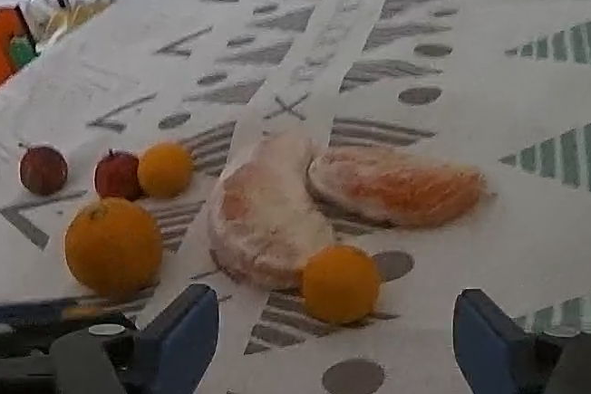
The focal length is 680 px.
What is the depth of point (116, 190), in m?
0.291
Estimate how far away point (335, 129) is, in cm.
29.7
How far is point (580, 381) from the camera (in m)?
0.078
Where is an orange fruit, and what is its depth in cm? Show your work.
Position in the image: (114, 241)
Opposite edges: (88, 205), (139, 289)
Size in pixels = sqrt((139 - 88)^2 + (289 - 205)^2) = 98 px
Actual size ≈ 3.6 cm
Distance from the camera = focal length * actual size / size in pixels = 680 * 3.6 / 98 = 25.0 cm
